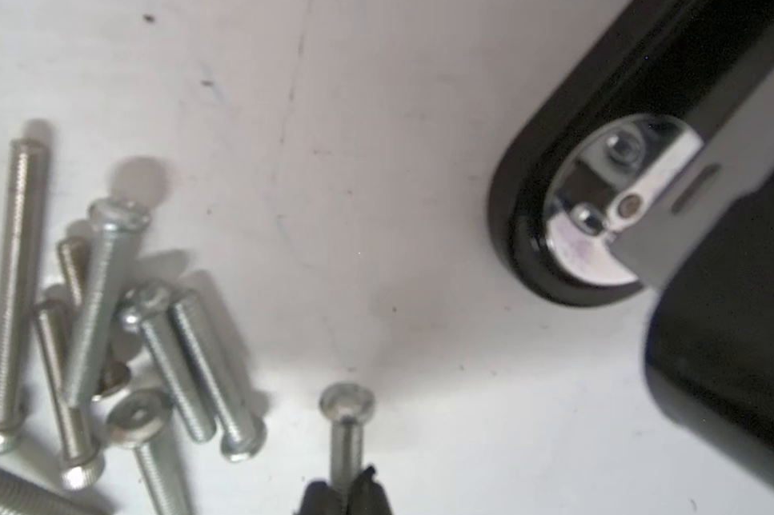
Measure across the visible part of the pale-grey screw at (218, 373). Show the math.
True size ~ 3.6 cm
Opposite edges: (187, 289), (250, 457)
Size in pixels = sqrt((250 - 187)**2 + (457 - 289)**2) = 179 px
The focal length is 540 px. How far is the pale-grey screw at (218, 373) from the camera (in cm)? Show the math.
Depth = focal length * true size / size in pixels = 540 * 3.6 / 179 = 10.9 cm
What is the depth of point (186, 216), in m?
0.092
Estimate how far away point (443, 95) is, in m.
0.088
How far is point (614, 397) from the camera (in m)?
0.116
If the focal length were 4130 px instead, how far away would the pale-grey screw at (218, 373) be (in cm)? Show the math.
Depth = focal length * true size / size in pixels = 4130 * 3.6 / 179 = 83.1 cm
